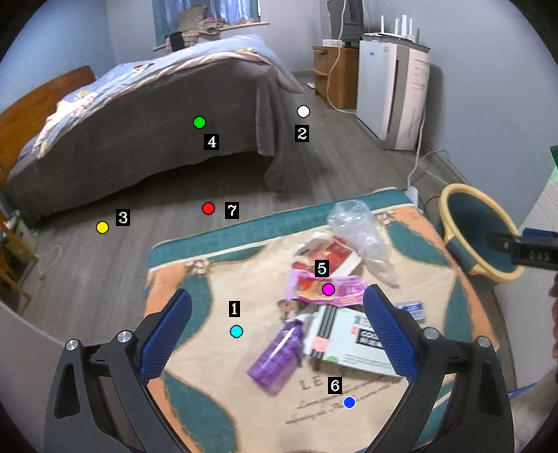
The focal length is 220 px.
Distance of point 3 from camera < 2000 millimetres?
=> Yep
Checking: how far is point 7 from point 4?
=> I get 311 millimetres.
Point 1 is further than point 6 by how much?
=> Just about 76 millimetres.
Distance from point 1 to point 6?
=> It's about 173 millimetres.
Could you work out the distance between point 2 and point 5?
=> Estimated: 1474 millimetres.
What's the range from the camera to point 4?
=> Estimated at 644 millimetres.
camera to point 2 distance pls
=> It's 1413 millimetres away.
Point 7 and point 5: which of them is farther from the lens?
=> That's point 7.
